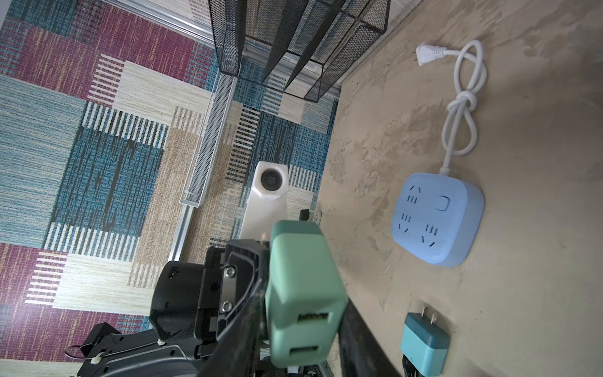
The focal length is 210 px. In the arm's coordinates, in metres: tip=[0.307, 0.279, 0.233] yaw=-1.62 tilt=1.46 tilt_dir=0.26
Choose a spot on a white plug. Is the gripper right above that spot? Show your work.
White plug: at (430, 52)
Spot straight below the gripper: (299, 307)
Error right in the image ≈ 0.079 m
Error up in the image ≈ 0.345 m
Image right, in the arm's axes = (cos(yaw), sin(yaw)) = (cos(-1.62), sin(-1.62)) = (-0.049, -0.999)
Image up, in the arm's axes = (-sin(yaw), cos(yaw)) = (0.999, -0.049)
Move = error right × image right + error up × image up = 0.079 × (-0.049, -0.999) + 0.345 × (0.999, -0.049) = (0.341, -0.096) m
Goal = tip + move = (0.307, 0.279) + (0.341, -0.096) = (0.648, 0.183) m
Distance to move = √(0.341² + (-0.096)²) = 0.354 m
Lined up (within 0.02 m)? 0.354 ≥ 0.02, so no
